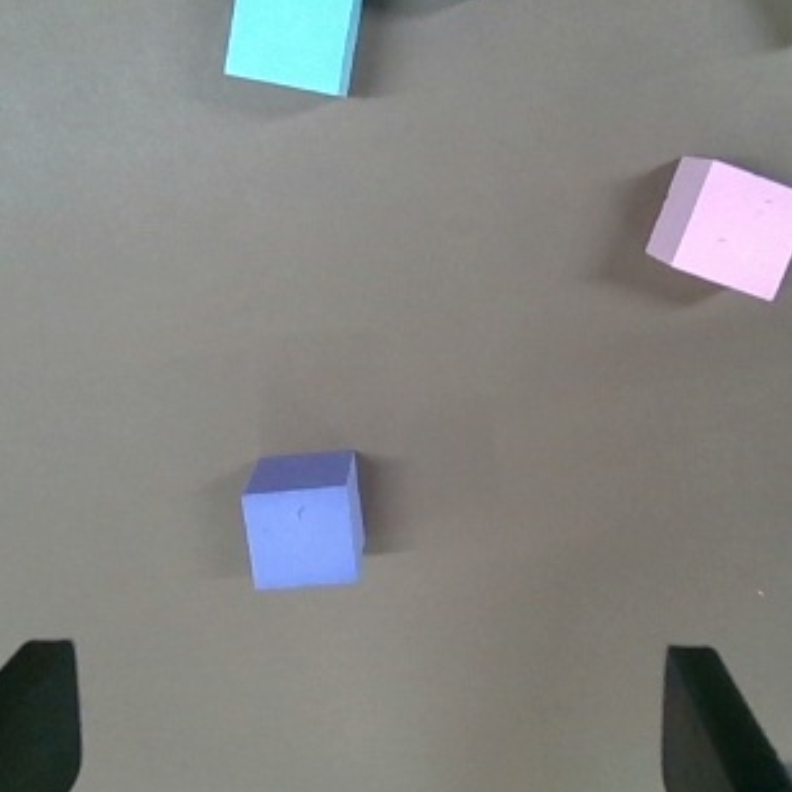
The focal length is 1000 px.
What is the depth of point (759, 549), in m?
0.633
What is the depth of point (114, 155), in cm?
58.3
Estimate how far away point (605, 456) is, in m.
0.620
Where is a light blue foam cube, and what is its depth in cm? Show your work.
Pixel: (302, 502)
Opposite edges: (297, 456), (309, 584)
Apparent size = √((309 − 297)² + (584 − 456)²) = 129 px
Physical size ≈ 7.7 cm
Distance = focal length × physical size ÷ apparent size = 1000 × 7.7 ÷ 129 = 59.7 cm
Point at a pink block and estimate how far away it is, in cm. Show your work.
Pixel: (729, 227)
Opposite edges: (711, 279), (750, 173)
Apparent size = √((750 − 711)² + (279 − 173)²) = 113 px
Physical size ≈ 5.9 cm
Distance = focal length × physical size ÷ apparent size = 1000 × 5.9 ÷ 113 = 52.2 cm
